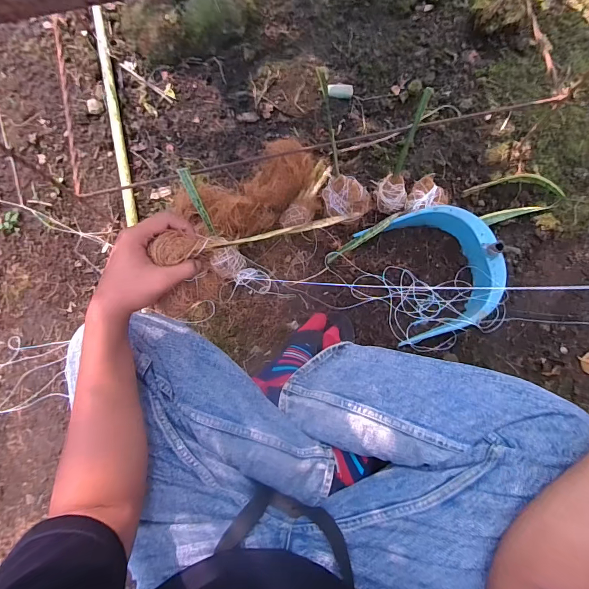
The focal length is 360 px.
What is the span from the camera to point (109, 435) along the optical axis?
1.330 ft

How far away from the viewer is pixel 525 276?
0.783 metres

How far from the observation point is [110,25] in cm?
86.1

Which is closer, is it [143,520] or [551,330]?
[143,520]

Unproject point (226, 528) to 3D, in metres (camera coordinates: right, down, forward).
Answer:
(-0.087, 0.302, 0.468)

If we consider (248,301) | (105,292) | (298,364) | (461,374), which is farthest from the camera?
(248,301)

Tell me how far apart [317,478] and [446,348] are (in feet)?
1.226

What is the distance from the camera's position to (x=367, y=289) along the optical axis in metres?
0.718

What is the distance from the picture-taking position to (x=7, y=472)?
0.699 metres

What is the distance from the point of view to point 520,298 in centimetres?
75.7

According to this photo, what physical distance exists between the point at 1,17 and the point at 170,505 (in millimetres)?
548

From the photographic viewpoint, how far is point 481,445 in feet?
1.501

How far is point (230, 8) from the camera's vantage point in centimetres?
83.9

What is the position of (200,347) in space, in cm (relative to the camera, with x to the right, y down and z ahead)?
(-14.5, 8.2, 55.8)

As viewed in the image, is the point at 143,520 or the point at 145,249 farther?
the point at 143,520

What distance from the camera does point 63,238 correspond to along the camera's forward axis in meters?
0.785

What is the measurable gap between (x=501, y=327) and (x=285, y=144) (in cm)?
57.4

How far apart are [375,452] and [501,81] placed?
0.861 meters

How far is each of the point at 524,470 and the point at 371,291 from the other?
0.380 meters

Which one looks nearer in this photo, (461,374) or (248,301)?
(461,374)

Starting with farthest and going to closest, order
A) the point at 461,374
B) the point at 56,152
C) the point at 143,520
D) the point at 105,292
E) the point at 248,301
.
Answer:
the point at 56,152
the point at 248,301
the point at 461,374
the point at 143,520
the point at 105,292

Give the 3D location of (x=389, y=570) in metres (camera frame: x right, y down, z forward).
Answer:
(0.118, 0.342, 0.449)

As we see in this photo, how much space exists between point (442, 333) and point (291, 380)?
31.9cm
